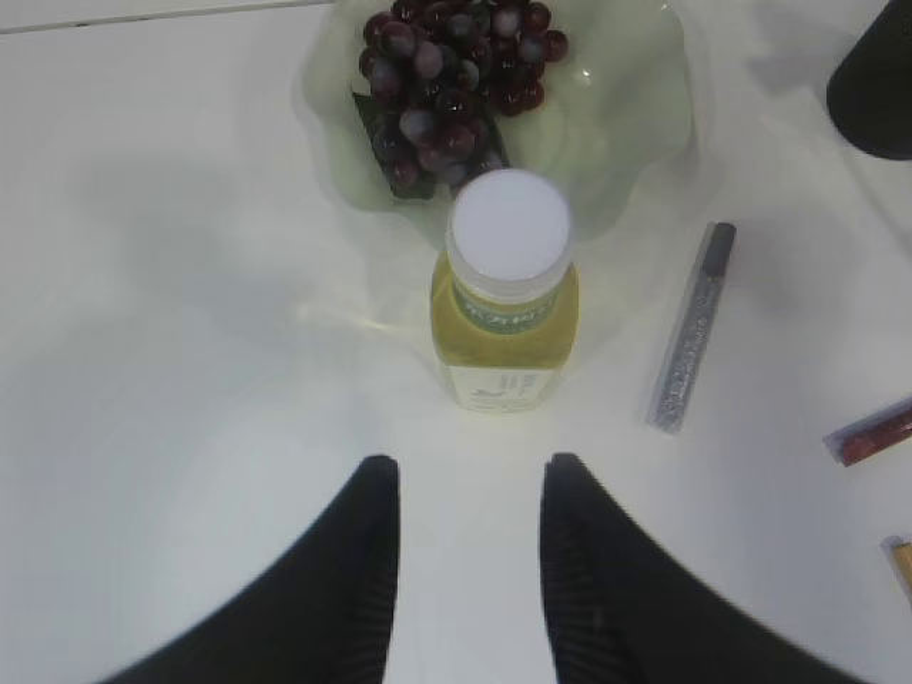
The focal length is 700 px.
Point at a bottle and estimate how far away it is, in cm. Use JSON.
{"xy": [505, 288], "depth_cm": 21.9}
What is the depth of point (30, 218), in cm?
44.7
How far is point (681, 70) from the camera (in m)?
0.40
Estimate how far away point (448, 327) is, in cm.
27.9
